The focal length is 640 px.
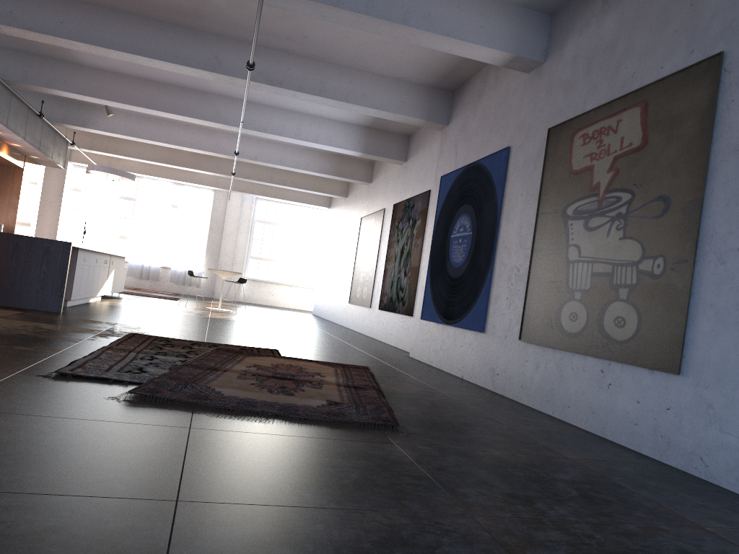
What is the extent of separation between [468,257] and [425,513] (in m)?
5.63

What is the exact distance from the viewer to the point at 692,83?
14.4 ft

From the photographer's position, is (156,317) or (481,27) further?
(156,317)

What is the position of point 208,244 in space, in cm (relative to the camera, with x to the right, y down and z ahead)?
(-654, -160, 2225)

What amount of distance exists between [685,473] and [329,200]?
17611mm

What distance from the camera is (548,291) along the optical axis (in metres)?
5.88

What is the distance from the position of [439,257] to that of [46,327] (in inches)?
193

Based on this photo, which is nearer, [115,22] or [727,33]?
[727,33]

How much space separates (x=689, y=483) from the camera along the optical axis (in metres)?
3.64

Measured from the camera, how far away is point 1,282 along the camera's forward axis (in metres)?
8.40

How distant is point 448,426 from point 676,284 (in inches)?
70.6

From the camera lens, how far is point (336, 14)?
244 inches

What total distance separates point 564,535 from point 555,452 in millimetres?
1582

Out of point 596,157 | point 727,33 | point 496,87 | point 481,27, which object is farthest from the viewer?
point 496,87

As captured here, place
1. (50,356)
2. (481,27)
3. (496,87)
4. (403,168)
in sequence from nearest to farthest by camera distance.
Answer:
(50,356), (481,27), (496,87), (403,168)

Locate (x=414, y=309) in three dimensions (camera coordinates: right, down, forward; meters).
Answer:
(0.29, 0.30, 10.46)

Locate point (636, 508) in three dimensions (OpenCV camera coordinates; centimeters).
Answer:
(111, 101, 296)

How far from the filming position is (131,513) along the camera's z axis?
2.04 m

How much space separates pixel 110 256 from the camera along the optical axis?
1258 cm

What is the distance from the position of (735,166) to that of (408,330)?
23.2 ft

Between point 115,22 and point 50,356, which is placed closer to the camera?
point 50,356

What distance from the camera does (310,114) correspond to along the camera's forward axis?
1172 centimetres

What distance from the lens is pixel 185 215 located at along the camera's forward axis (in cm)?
2202
